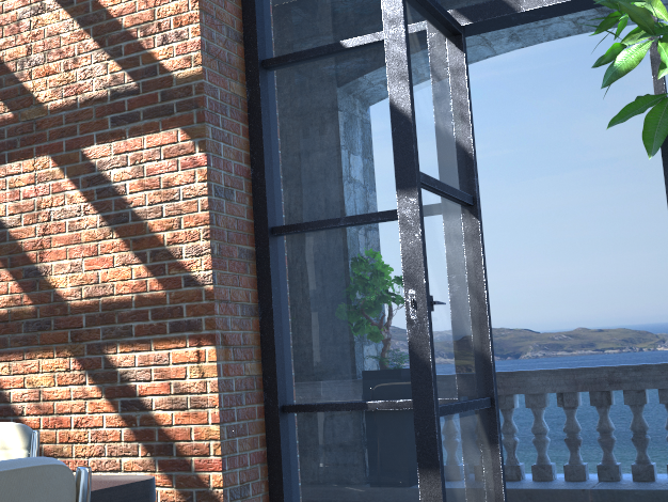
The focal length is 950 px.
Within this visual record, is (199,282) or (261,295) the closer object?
(199,282)

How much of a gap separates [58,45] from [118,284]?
1257mm

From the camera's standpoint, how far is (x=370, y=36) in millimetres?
4345

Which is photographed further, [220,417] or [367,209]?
[367,209]

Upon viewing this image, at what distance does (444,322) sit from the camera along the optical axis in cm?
356

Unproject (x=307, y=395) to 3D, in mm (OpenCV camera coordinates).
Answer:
(-122, 665, 4362)

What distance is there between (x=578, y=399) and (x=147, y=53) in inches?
174

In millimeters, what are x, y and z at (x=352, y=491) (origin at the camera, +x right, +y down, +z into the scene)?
(80, 1069, 4229)

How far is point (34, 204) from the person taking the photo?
453 cm

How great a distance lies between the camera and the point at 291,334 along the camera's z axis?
14.5ft

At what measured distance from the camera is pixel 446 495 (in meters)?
3.36

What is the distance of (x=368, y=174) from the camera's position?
171 inches

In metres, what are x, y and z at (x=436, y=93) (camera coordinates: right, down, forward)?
(0.41, -0.63, 3.80)

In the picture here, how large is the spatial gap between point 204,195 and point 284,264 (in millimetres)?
567

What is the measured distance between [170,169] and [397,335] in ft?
4.12

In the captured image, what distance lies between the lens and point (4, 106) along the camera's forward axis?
467 centimetres

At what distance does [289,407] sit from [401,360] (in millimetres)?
576

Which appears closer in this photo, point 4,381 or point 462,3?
point 462,3

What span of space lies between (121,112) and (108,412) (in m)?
1.39

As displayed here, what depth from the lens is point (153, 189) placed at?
4244 mm

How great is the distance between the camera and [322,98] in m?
4.46
